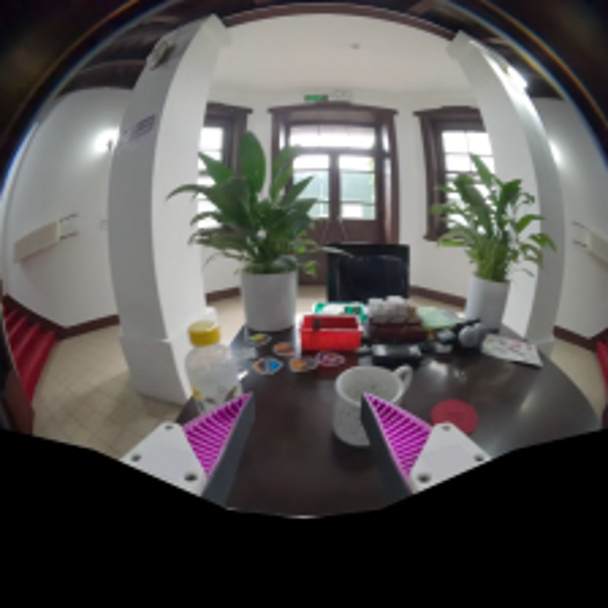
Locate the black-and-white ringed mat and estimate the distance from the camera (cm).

I can't see the black-and-white ringed mat here.

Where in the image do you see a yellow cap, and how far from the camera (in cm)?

(204,335), 25.2cm

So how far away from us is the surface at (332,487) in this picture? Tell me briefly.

21.5cm from the camera.

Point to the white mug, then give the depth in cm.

(351,419), 26.5cm

